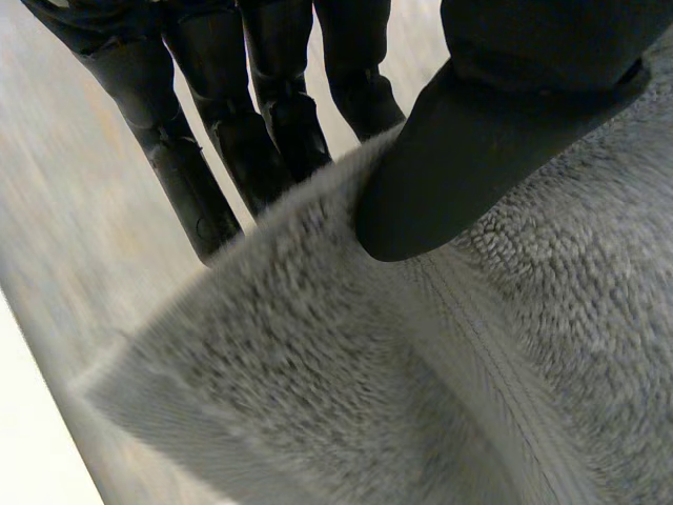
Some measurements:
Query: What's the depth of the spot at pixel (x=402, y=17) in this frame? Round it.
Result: Roughly 0.69 meters
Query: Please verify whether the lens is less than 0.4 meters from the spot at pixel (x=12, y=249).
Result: No
